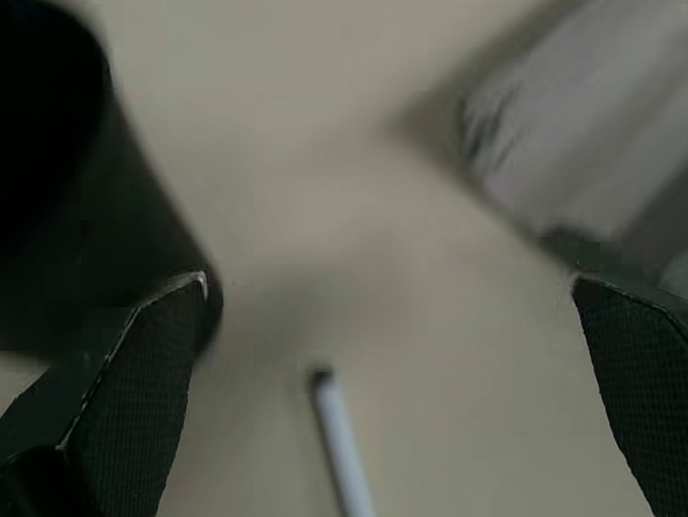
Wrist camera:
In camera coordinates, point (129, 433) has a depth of 6.9 cm.
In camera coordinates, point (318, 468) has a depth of 17.4 cm.
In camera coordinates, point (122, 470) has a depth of 6.7 cm.
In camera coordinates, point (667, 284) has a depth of 17.9 cm.
